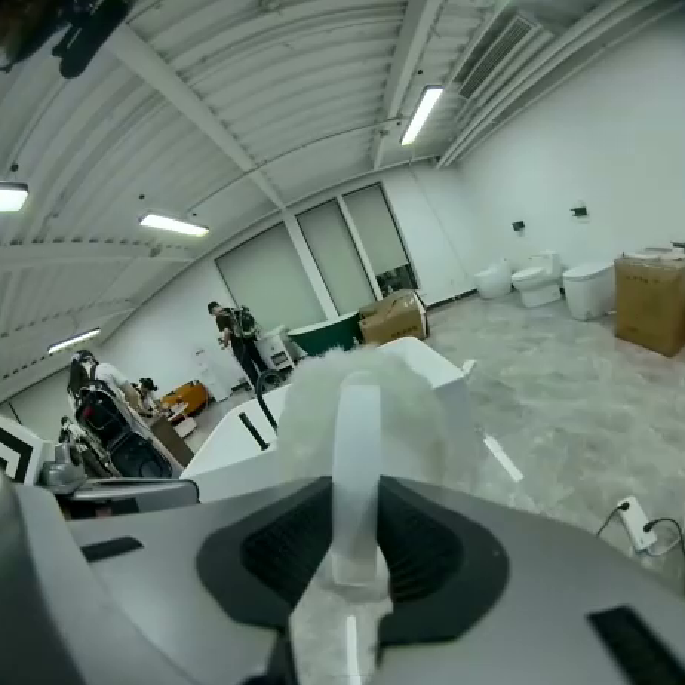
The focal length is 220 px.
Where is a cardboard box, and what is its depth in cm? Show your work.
Position in the image: (390, 319)
Opposite edges: (360, 322), (423, 313)
Size in the image = √((423 - 360)² + (322 - 313)²) = 64 px
True size ≈ 86.0 cm
Depth = focal length · true size / size in the image = 220 · 86.0 / 64 = 295.6 cm
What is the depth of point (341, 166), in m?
3.032
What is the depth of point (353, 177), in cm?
319.0
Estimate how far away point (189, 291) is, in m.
3.814
